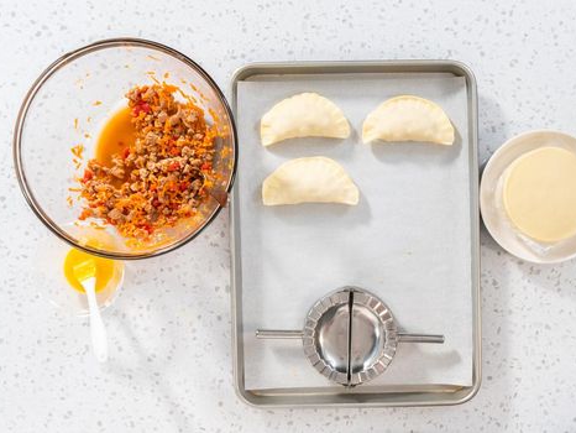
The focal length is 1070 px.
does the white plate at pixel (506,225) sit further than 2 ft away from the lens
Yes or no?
yes

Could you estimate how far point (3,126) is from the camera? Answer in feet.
4.7 ft

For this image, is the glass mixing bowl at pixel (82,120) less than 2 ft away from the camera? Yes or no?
no

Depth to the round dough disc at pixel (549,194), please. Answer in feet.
4.6 ft

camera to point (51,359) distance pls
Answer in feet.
4.7 ft

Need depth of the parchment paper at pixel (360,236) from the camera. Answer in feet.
4.7 ft

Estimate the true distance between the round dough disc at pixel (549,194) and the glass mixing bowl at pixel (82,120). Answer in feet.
2.0 ft

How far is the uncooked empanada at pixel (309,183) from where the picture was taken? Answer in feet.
4.6 ft

